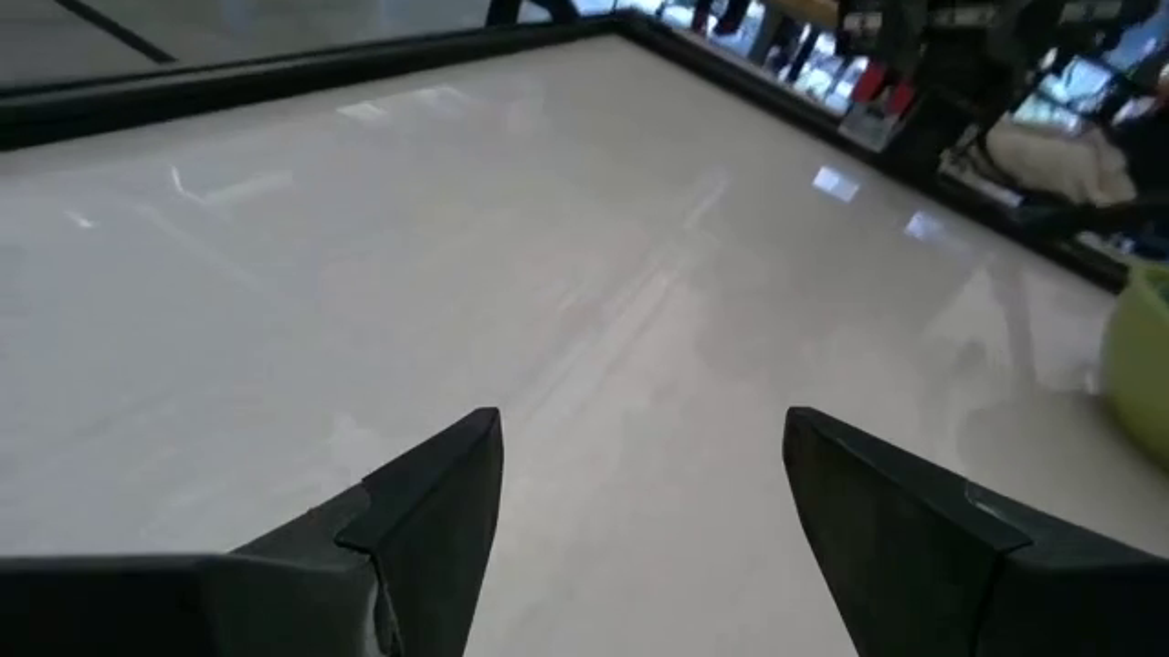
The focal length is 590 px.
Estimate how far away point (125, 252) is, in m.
0.246
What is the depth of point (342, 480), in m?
0.204
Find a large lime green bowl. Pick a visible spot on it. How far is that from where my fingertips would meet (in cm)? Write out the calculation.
Where the fingertips would meet: at (644, 437), depth ≈ 11.0 cm
Large lime green bowl: at (1138, 327), depth ≈ 38.0 cm
Ahead = object depth - fingertip depth = 38.0 - 11.0 = 27.0 cm
Right of the fingertips ≈ 34.6 cm
Down from the fingertips ≈ -2.3 cm
Distance = √(ahead² + right² + down²) = √(27.0² + 34.6² + (-2.3)²) = 43.9 cm
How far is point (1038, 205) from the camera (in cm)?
62.3
